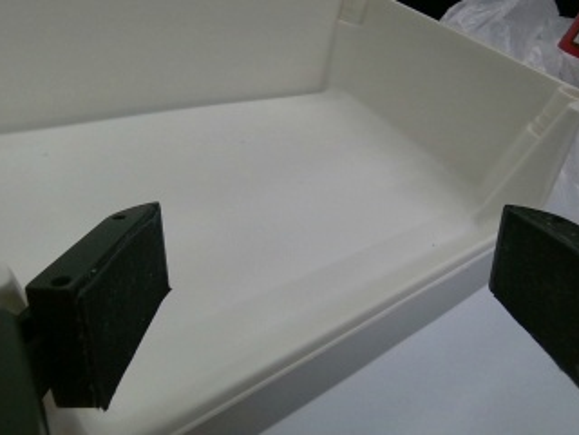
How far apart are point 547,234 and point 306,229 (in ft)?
0.438

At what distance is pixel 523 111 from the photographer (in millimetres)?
225

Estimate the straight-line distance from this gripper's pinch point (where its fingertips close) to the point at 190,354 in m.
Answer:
0.074

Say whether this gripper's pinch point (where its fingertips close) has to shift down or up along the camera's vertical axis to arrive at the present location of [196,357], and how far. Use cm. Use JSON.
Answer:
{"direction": "down", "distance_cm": 4.9}

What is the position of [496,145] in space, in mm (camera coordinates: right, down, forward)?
(127, -44, 241)

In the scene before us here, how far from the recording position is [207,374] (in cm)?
13.9

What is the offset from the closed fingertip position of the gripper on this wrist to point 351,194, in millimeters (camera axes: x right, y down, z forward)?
(27, -16, 123)

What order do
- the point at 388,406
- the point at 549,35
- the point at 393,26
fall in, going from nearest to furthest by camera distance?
the point at 388,406, the point at 393,26, the point at 549,35

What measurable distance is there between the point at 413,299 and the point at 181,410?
9.5 cm

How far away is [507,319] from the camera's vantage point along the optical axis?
0.620 feet

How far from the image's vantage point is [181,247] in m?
0.182

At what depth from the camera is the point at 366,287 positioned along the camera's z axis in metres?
0.185

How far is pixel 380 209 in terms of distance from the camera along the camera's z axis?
23.0 cm

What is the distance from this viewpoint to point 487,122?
0.243m

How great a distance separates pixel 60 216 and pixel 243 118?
0.137m

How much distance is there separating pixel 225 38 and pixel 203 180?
104mm

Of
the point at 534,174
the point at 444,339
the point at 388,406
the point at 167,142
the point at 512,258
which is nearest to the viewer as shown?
the point at 512,258

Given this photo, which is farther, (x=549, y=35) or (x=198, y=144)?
(x=549, y=35)

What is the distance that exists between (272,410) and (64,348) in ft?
0.286

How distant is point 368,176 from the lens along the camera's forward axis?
0.250 m

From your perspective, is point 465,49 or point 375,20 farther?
point 375,20

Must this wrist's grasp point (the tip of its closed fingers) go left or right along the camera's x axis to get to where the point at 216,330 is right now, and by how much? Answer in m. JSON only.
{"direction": "left", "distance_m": 0.039}

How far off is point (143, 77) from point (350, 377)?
0.208 m

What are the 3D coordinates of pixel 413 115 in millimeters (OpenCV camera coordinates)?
(90, -74, 285)

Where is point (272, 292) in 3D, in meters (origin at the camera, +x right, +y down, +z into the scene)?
(-0.008, 0.033, 0.173)

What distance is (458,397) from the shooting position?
0.511ft

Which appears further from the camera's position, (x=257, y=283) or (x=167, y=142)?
(x=167, y=142)
